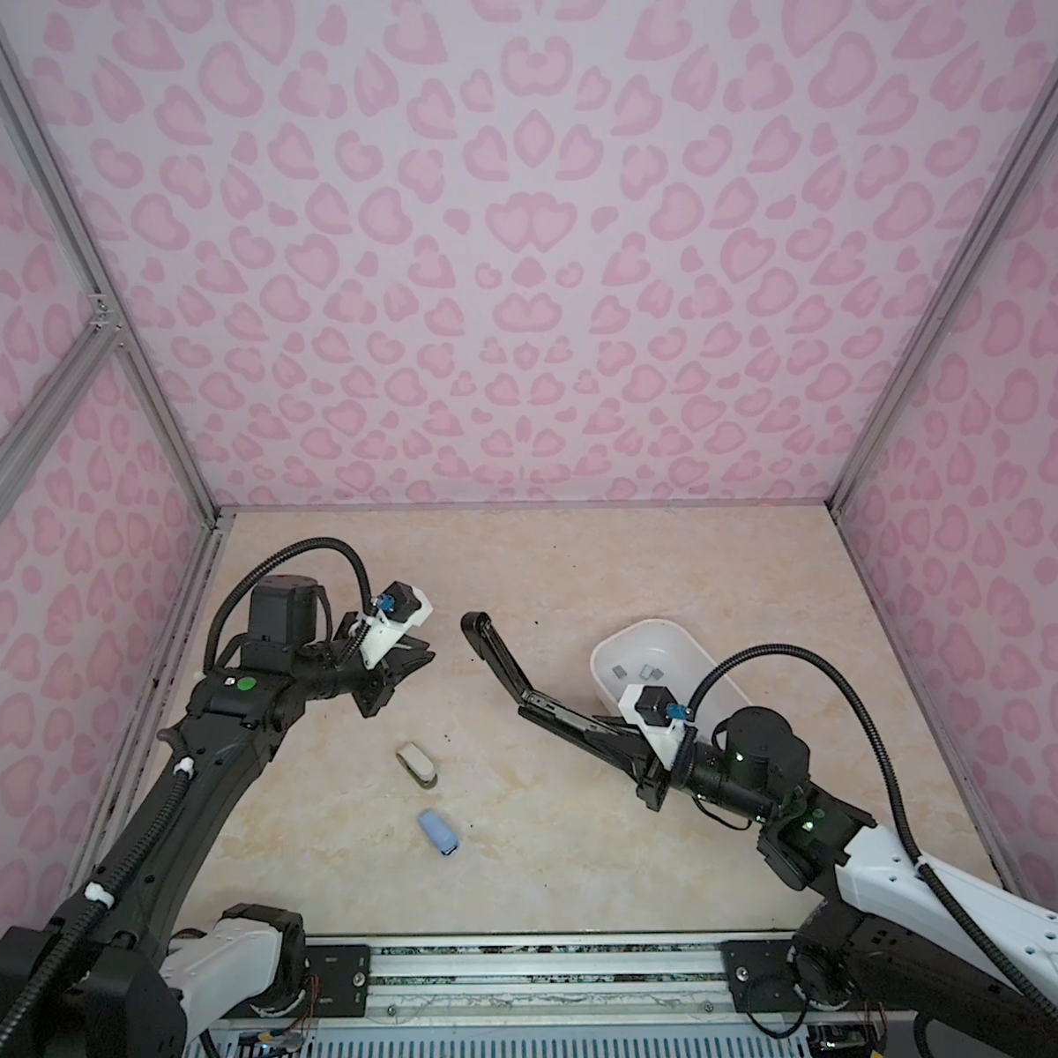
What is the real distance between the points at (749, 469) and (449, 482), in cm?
55.4
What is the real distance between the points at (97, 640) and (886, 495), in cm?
128.9
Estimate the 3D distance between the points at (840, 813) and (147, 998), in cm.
57.1
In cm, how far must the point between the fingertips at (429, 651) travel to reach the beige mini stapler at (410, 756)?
20.2
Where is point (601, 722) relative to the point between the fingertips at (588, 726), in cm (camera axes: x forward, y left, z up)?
-1.0, -1.4, 0.6
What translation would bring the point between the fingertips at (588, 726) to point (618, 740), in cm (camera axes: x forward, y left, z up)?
-4.7, -2.6, -0.4
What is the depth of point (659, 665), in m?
1.009
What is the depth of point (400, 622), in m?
0.670
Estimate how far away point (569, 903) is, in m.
0.806
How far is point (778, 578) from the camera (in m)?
1.132
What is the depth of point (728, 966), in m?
0.753
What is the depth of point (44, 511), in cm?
84.6
